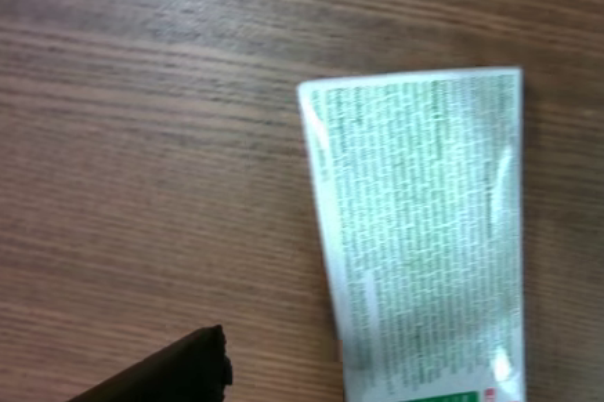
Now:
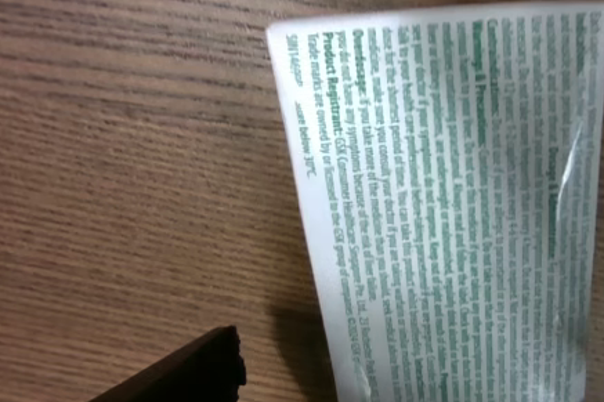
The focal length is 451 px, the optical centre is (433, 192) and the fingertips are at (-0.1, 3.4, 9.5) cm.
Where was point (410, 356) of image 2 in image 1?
[394, 313]
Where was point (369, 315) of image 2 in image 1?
[365, 281]
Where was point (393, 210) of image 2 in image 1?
[381, 205]
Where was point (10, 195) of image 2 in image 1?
[84, 206]
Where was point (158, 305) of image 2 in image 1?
[194, 294]
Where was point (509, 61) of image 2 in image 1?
[456, 106]
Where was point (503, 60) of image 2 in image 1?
[452, 105]
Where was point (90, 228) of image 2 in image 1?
[145, 231]
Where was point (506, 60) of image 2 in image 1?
[454, 105]
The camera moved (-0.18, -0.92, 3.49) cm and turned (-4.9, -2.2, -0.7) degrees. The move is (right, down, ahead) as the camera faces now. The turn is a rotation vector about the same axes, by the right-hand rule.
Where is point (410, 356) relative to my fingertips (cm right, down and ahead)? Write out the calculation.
In image 1: (394, 313)
Lens distortion: small
Without the rotation = (394, 313) rotated by (4.9, 2.2, 0.7) degrees = (411, 272)
Disparity in y = 272 - 356 = -84 px
Pixels from centre = 272 - 192 = 80 px
Depth = (focal length * move down - pixels from centre * move ahead) / disparity = (451 * (-0.92) - 80 * 3.49) / (-84) = (-414.92 - 279.2) / (-84) = -694.12 / (-84) = 8.3 cm
Right of the camera = (x - centre x) * depth / focal length = (410 - 433) * 8.3 / 451 = -0.4 cm
Down from the camera = (y - centre y) * depth / focal length = (356 - 192) * 8.3 / 451 = 3.0 cm
From the fingertips = (right, down, depth) - fingertips = (-0.4, 3.0, 8.3) - (-0.1, 3.4, 9.5) = (-0.3, -0.4, -1.2) cm
Between the fingers? yes
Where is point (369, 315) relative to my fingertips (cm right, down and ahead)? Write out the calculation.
In image 1: (365, 281)
Lens distortion: small
Without the rotation = (365, 281) rotated by (4.9, 2.2, 0.7) degrees = (383, 240)
Disparity in y = 240 - 315 = -75 px
Pixels from centre = 240 - 192 = 48 px
Depth = (focal length * move down - pixels from centre * move ahead) / disparity = (451 * (-0.92) - 48 * 3.49) / (-75) = (-414.92 - 167.52) / (-75) = -582.44 / (-75) = 7.8 cm
Right of the camera = (x - centre x) * depth / focal length = (369 - 433) * 7.8 / 451 = -1.1 cm
Down from the camera = (y - centre y) * depth / focal length = (315 - 192) * 7.8 / 451 = 2.1 cm
From the fingertips = (right, down, depth) - fingertips = (-1.1, 2.1, 7.8) - (-0.1, 3.4, 9.5) = (-1.0, -1.3, -1.7) cm
Between the fingers? no
